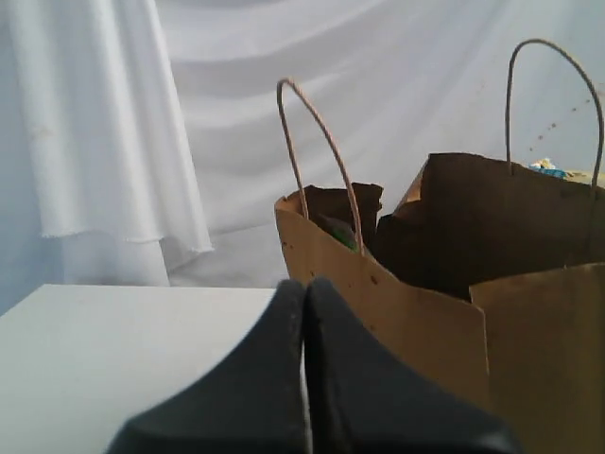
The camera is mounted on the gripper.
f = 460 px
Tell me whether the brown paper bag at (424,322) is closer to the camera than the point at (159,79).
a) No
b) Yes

b) Yes

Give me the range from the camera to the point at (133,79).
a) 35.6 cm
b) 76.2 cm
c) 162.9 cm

b) 76.2 cm

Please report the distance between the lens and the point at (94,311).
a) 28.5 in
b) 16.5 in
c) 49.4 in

a) 28.5 in

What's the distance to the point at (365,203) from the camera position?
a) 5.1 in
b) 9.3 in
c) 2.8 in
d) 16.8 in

d) 16.8 in

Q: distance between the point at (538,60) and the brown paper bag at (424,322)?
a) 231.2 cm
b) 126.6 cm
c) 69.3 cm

c) 69.3 cm

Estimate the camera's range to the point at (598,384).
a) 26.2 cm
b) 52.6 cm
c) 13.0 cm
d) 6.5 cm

a) 26.2 cm

